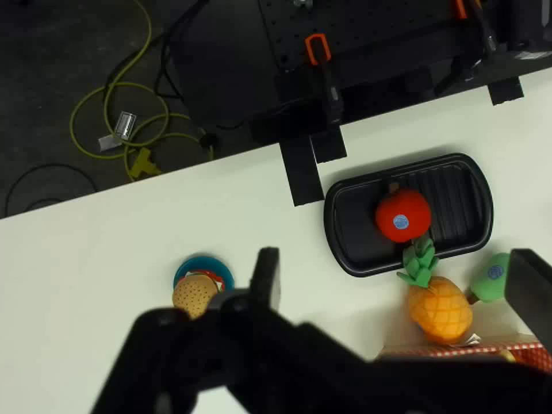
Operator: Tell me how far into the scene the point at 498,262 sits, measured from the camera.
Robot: 0.603 m.
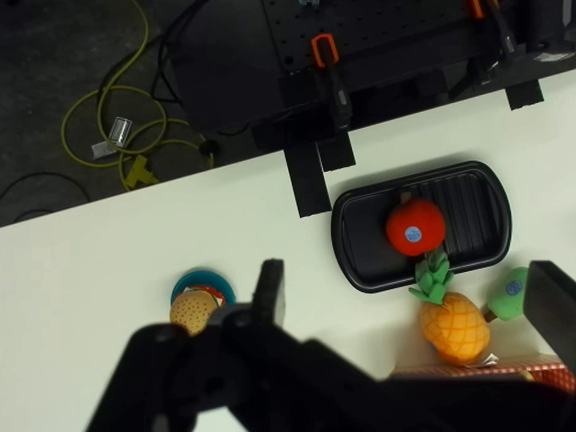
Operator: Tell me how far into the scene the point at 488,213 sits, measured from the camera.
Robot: 0.636 m.
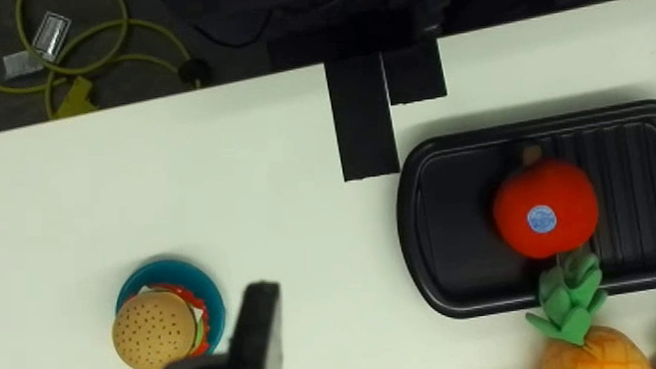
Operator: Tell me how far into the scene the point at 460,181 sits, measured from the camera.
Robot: 0.627 m.
